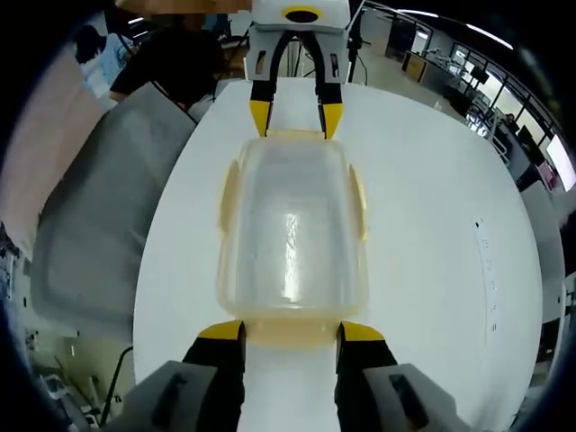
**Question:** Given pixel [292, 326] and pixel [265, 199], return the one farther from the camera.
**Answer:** pixel [265, 199]

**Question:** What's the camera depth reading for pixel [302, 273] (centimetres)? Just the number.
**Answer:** 17.9

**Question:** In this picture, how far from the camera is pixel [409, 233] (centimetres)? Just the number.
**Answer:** 23.4

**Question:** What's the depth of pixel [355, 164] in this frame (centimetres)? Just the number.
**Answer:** 28.3

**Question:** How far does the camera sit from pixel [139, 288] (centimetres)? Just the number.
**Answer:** 19.6

